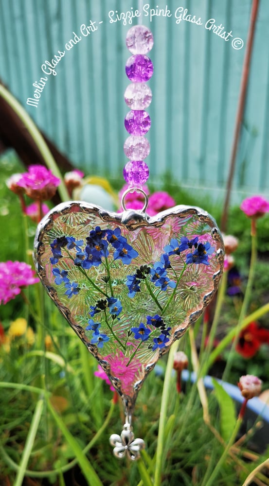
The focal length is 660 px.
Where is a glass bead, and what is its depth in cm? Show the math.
Location: (139, 40)
Edges: (137, 25), (141, 53)
Size in the image = sqrt((141 - 137)^2 + (53 - 25)^2) = 28 px
Actual size: about 1.2 cm
Depth = focal length * actual size / size in the image = 660 * 1.2 / 28 = 28.3 cm
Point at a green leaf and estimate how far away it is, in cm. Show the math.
Location: (225, 411)
Edges: (216, 380), (227, 441)
Size in the image = sqrt((227 - 216)^2 + (441 - 380)^2) = 62 px
Actual size: about 3.4 cm
Depth = focal length * actual size / size in the image = 660 * 3.4 / 62 = 36.2 cm
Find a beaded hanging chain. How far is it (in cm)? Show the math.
Location: (138, 107)
Edges: (139, 25), (144, 209)
Size in the image = sqrt((144 - 139)^2 + (209 - 25)^2) = 184 px
Actual size: about 7.6 cm
Depth = focal length * actual size / size in the image = 660 * 7.6 / 184 = 27.3 cm
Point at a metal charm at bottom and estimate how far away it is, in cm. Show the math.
Location: (126, 443)
Edges: (121, 433), (135, 459)
Size in the image = sqrt((135 - 121)^2 + (459 - 433)^2) = 30 px
Actual size: about 1.4 cm
Depth = focal length * actual size / size in the image = 660 * 1.4 / 30 = 30.8 cm
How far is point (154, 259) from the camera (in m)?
0.284
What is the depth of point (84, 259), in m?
0.284
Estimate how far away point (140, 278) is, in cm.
28.6
